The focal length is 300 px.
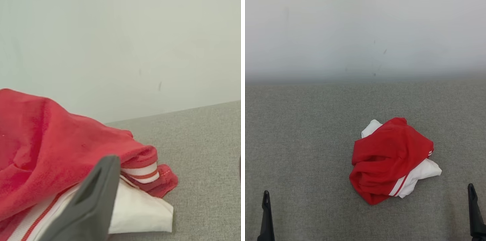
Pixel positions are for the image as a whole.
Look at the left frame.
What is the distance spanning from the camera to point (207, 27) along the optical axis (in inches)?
22.52

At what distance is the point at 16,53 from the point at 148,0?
298 millimetres

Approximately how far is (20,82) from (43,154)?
0.539 m

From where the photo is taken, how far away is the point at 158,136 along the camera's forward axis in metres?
0.394

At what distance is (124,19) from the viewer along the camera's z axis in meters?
0.612

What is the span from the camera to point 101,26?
629 mm

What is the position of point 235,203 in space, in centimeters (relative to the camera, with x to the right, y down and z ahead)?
(9.5, 6.9, 23.7)

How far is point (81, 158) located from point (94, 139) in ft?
0.076

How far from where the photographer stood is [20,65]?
0.711 metres

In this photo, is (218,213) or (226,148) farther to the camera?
(226,148)

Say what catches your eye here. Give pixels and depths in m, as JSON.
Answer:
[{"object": "garment", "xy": [35, 180], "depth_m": 0.210}]

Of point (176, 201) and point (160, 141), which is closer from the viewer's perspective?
point (176, 201)

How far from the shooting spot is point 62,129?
0.778ft

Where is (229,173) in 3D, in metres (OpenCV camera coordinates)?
(0.103, 0.051, 0.273)

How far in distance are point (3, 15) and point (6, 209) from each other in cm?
55.9

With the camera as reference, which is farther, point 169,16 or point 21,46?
point 21,46

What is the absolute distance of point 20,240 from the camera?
210 millimetres

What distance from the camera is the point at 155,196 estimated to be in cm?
26.8
